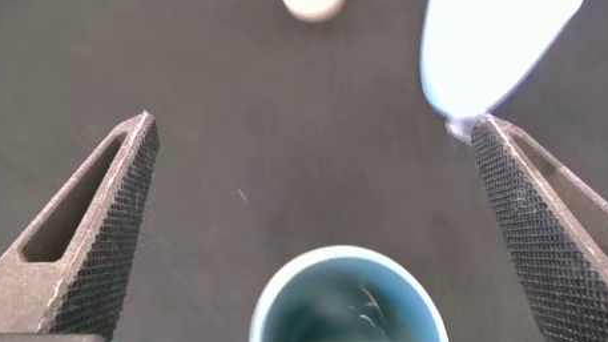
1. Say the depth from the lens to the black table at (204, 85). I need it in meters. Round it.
0.35 meters
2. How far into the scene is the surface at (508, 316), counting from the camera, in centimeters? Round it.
25 centimeters
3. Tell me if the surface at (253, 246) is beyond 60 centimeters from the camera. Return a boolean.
false
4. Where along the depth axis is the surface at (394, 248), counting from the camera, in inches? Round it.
11 inches
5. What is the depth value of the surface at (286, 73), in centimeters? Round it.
35 centimeters
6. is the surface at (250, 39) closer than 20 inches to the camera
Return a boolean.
true
